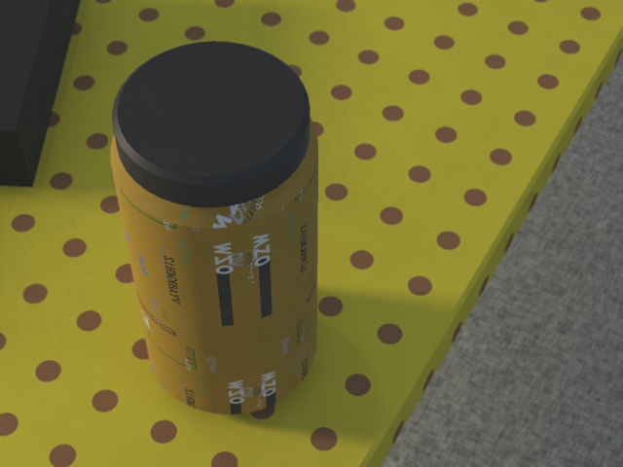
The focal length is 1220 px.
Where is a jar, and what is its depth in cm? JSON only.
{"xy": [220, 222], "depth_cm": 39.3}
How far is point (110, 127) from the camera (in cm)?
59.2
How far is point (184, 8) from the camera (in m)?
0.645
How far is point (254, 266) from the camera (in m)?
0.414
